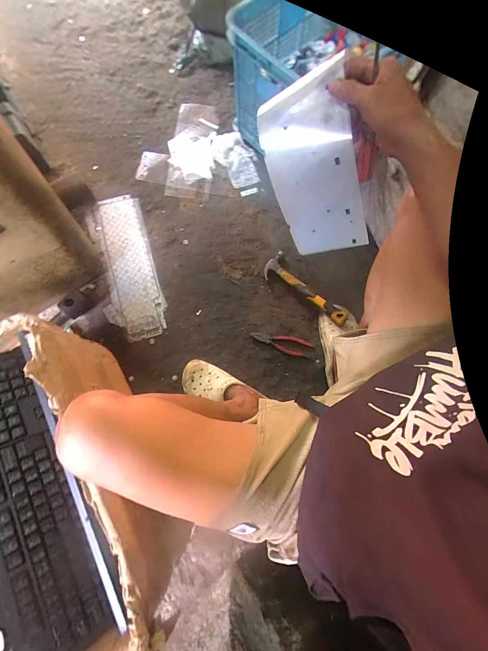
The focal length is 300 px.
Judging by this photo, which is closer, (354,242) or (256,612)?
(354,242)

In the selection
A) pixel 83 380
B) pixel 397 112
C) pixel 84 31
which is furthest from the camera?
pixel 84 31

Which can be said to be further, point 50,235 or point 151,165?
point 151,165

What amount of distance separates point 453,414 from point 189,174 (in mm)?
917

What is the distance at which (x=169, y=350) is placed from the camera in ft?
2.674

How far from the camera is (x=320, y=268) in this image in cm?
84.2

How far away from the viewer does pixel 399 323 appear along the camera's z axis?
0.477m

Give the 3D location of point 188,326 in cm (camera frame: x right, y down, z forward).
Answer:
(-15.6, 0.3, 83.8)

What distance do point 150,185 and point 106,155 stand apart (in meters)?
0.151

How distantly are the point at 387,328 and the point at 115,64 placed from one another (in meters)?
1.089

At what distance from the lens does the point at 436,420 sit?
0.284 m

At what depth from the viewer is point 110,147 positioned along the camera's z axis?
90.8cm

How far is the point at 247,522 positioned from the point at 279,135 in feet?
1.750

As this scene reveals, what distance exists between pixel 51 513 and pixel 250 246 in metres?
0.746

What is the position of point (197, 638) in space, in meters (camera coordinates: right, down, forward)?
(-0.081, 0.553, 0.527)

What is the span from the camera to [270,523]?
1.362 ft

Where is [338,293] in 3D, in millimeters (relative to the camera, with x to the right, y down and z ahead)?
(270, -90, 849)

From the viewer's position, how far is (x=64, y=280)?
0.763 meters

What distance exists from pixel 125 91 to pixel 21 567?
118.6 centimetres

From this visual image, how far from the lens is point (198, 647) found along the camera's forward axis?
0.503 meters

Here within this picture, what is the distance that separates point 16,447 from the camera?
1.509ft

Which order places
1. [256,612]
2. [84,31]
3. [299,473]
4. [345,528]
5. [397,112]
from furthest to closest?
[84,31] → [256,612] → [299,473] → [397,112] → [345,528]

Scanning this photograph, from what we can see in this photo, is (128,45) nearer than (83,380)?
No
